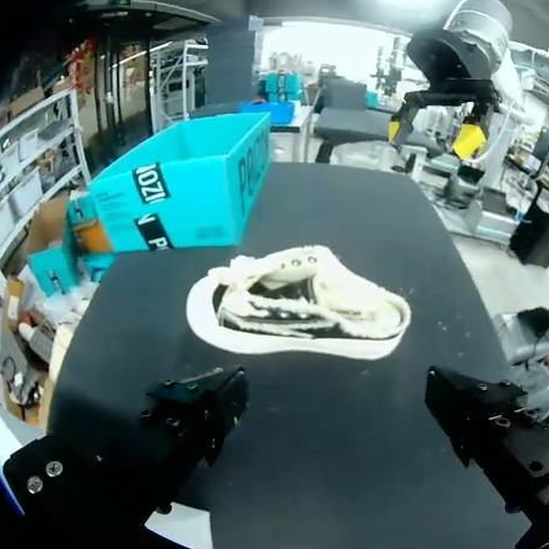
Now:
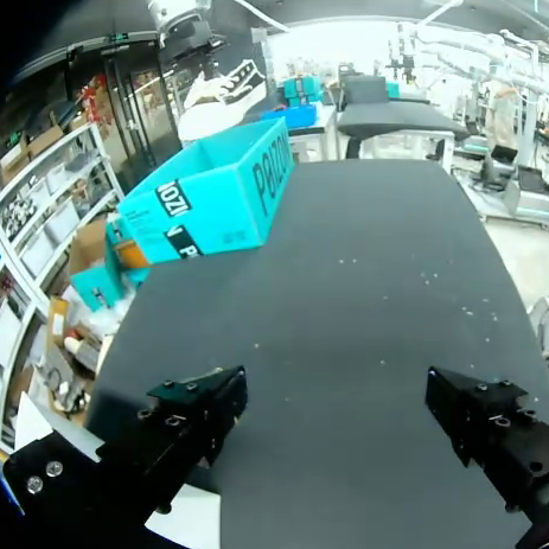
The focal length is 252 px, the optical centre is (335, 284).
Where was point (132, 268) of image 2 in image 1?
[90, 253]
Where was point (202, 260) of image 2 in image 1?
[172, 253]
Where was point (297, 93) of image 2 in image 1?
[277, 88]
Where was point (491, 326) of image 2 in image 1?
[464, 341]
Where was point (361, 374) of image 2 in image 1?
[344, 383]
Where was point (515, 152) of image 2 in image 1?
[481, 173]
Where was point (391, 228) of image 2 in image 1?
[369, 239]
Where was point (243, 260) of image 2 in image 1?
[217, 257]
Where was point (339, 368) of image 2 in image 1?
[323, 377]
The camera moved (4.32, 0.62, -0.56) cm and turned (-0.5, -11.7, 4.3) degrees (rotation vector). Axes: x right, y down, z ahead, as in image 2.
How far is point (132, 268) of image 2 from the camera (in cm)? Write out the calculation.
Same point in image 1: (90, 253)
Lens distortion: too large to triangulate
Depth by eye ≈ 131.8 cm
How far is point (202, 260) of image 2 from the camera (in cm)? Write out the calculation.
Same point in image 1: (172, 253)
Lens distortion: too large to triangulate
Depth by eye ≈ 42.4 cm
